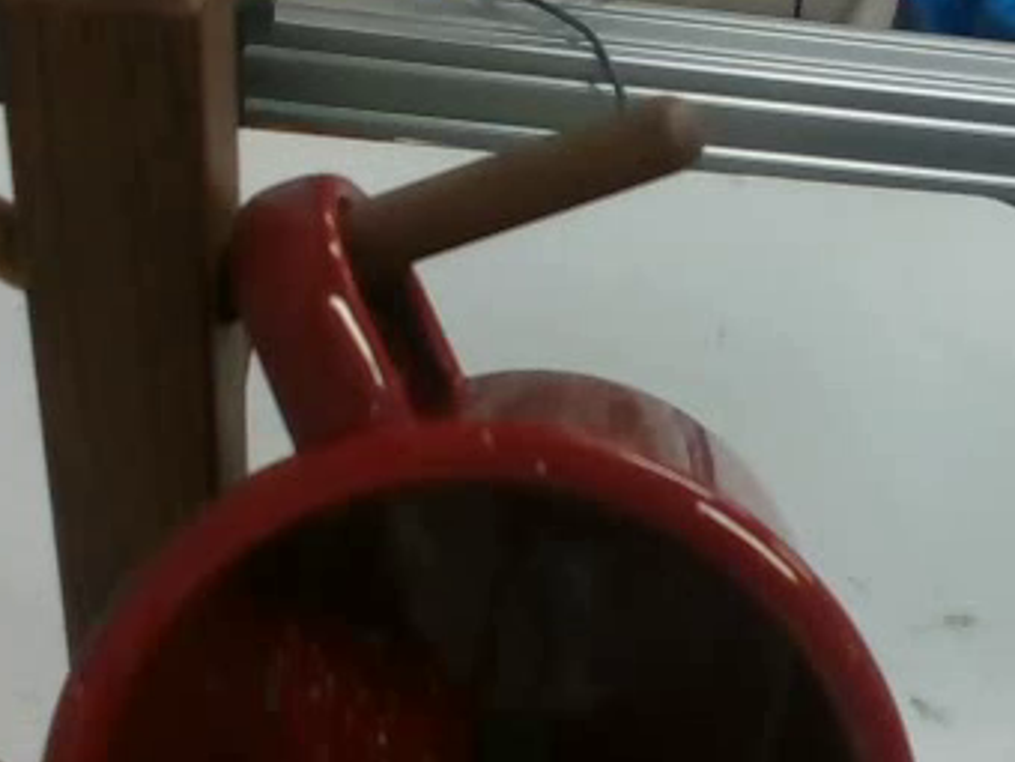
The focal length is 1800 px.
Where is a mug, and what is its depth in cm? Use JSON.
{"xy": [544, 545], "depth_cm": 26.3}
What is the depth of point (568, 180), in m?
0.213
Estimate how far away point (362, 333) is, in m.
0.211
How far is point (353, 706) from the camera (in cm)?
27.3
